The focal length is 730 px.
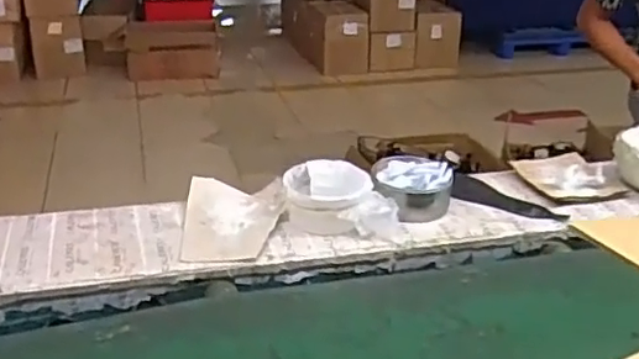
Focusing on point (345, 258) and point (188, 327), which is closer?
point (188, 327)

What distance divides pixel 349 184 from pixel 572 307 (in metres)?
0.339

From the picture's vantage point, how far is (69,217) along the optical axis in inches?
40.02

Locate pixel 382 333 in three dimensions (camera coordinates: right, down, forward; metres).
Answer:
(0.072, 0.177, 0.838)

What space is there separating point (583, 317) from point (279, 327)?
346 mm

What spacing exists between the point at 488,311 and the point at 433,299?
0.067 m

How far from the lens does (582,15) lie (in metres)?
1.886

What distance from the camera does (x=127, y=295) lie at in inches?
35.76

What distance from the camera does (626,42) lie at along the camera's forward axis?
1.813 metres

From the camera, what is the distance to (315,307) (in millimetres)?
861

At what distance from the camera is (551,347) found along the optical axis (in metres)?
0.804

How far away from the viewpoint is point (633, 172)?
1.122 meters

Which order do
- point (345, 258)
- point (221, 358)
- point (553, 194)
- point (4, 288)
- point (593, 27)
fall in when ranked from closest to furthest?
point (221, 358), point (4, 288), point (345, 258), point (553, 194), point (593, 27)

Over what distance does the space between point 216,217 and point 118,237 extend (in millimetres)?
136

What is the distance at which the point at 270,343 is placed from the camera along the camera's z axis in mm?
797

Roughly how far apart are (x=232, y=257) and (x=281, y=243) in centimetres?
7.3

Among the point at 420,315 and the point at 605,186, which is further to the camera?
the point at 605,186

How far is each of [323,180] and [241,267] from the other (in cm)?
18.6

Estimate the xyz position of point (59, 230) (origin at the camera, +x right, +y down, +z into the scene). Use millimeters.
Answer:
(-353, 69, 984)

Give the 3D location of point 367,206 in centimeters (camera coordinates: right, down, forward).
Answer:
(6.5, 3.7, 99.2)

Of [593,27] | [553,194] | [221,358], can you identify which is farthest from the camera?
[593,27]

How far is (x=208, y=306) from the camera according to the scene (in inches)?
34.38

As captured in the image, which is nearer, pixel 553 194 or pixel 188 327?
pixel 188 327
